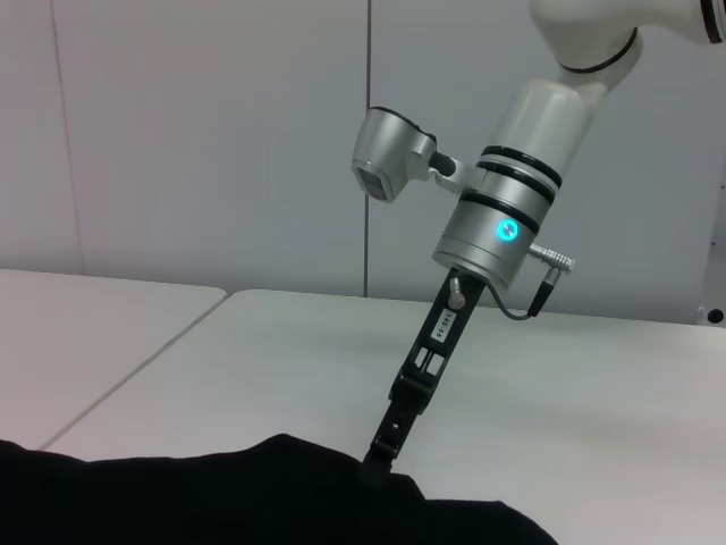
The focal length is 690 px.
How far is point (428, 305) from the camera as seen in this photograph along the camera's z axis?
0.81 meters

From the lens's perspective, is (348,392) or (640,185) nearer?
(348,392)

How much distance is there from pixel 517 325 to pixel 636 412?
0.654ft

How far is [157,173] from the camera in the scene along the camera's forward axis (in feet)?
2.80

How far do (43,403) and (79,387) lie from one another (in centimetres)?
3.5

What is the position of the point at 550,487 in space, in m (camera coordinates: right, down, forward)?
(0.133, 0.144, 0.474)

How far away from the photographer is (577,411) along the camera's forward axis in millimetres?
577

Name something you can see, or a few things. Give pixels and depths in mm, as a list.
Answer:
- shirt [227,493]: 448 mm

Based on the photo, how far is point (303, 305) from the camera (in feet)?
2.65

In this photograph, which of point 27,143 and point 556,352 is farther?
point 27,143

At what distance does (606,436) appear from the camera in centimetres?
54.0

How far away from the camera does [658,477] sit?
48.8 centimetres

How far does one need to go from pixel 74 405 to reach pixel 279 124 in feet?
1.31

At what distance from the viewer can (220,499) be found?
0.44 meters

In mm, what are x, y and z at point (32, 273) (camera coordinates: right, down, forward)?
(-412, -4, 892)

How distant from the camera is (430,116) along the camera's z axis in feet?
2.56

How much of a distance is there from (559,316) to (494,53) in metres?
0.30

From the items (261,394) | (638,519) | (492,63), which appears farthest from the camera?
(492,63)
